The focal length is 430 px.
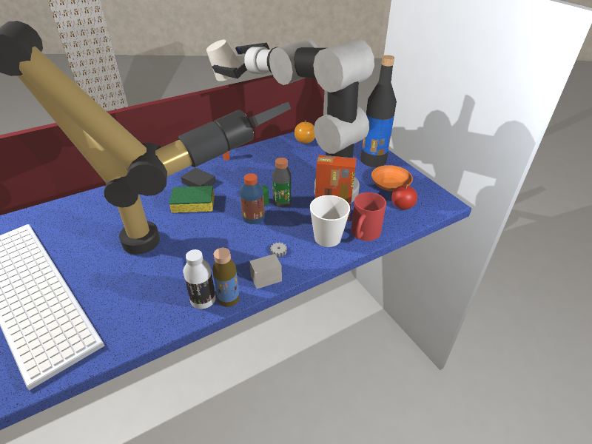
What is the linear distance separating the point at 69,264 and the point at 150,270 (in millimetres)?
183

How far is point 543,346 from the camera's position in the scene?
182.4 cm

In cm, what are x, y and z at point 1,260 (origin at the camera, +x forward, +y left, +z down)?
(92.6, 63.4, 8.2)

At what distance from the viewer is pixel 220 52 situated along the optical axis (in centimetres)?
123.0

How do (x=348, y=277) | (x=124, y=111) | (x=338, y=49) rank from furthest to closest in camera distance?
(x=348, y=277), (x=124, y=111), (x=338, y=49)

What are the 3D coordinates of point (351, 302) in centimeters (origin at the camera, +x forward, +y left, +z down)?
(199.8, -26.0, 37.4)

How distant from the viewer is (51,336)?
2.575ft

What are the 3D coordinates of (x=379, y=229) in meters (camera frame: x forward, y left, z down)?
(0.991, -0.192, 0.016)

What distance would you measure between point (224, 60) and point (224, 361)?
45.93 inches

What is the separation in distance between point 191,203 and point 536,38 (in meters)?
0.887

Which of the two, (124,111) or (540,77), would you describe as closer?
(540,77)

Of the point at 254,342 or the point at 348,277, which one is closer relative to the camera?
the point at 254,342

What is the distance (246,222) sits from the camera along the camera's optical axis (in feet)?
3.434

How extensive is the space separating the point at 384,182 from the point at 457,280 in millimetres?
528

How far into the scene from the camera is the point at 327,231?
37.23 inches

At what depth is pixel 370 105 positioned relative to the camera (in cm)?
113.3

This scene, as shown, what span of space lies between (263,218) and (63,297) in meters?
0.459

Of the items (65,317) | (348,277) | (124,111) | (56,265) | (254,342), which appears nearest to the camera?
(65,317)

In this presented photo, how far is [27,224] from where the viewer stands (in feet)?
3.341

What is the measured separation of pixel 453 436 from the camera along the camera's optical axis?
1540 mm

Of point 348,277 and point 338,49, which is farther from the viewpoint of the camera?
point 348,277

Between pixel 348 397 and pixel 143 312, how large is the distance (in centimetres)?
107.0

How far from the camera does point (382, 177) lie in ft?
3.898
